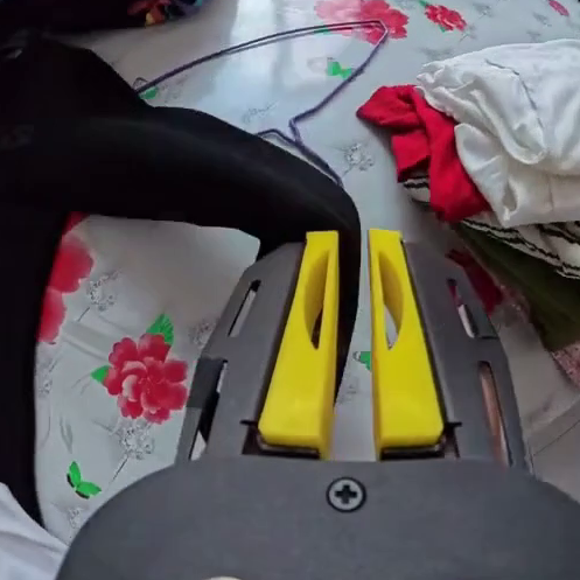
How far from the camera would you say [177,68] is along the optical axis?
34.5 centimetres

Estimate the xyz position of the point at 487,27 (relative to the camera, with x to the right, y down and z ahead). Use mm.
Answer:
(353, -472, 394)

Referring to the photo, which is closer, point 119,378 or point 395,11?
point 119,378

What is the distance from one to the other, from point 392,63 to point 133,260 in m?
0.410

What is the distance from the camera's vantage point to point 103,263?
1.001ft

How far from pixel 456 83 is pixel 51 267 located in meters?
0.439

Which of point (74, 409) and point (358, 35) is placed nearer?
point (74, 409)

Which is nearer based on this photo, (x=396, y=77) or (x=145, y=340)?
(x=145, y=340)

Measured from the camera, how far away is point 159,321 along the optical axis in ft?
0.982

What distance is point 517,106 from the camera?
0.168m

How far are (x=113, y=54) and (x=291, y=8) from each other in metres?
0.271

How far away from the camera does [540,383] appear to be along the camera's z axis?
304 millimetres

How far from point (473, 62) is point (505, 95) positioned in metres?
0.083

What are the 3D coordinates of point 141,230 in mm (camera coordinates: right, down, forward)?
(-151, -56, 312)

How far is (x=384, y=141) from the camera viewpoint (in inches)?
13.28

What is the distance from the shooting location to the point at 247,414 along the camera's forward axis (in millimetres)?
68

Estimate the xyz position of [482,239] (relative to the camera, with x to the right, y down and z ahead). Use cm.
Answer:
(18.3, -4.4, 27.3)

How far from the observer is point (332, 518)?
4.6cm

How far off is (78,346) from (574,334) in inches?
19.18

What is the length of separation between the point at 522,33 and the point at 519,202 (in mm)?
580

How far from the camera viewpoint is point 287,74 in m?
0.348
